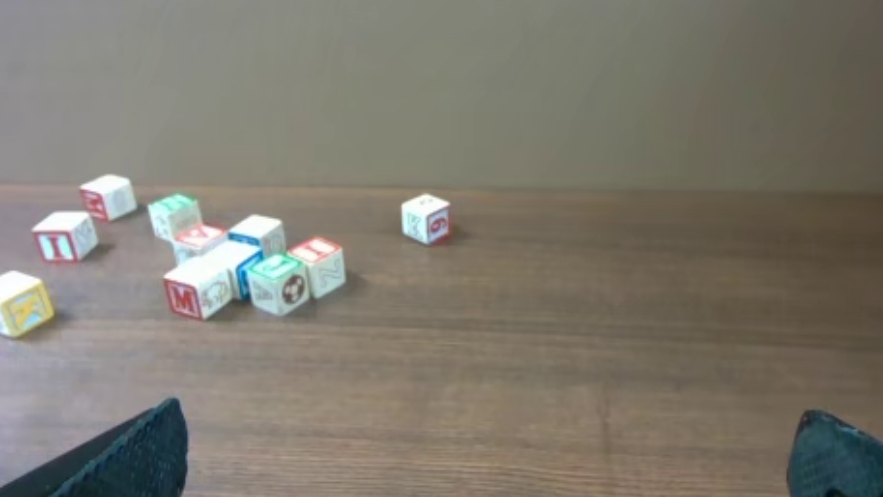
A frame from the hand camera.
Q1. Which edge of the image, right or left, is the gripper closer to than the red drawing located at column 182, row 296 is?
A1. right

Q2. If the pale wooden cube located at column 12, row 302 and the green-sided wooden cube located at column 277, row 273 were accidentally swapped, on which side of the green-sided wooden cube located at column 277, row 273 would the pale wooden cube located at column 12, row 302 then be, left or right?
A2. right

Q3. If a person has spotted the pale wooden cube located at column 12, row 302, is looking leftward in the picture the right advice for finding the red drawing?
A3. no

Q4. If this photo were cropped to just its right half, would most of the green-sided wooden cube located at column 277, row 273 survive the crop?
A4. no

